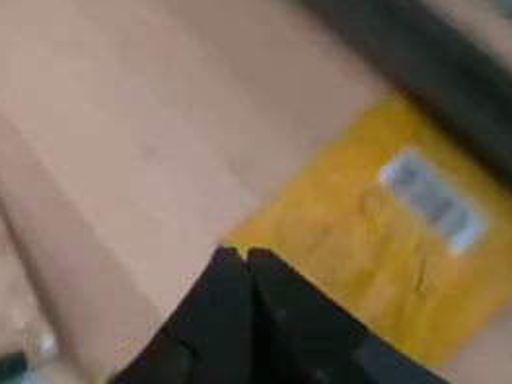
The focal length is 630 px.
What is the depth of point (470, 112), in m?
0.17
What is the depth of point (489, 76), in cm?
16.6
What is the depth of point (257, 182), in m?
0.20
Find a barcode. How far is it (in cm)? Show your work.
Location: (421, 188)
Opposite edges: (392, 161), (474, 241)
Size in the image = √((474 - 392)² + (241 - 161)²) = 115 px
Actual size ≈ 3.0 cm
Depth = focal length × actual size / size in the image = 630 × 3.0 / 115 = 16.4 cm
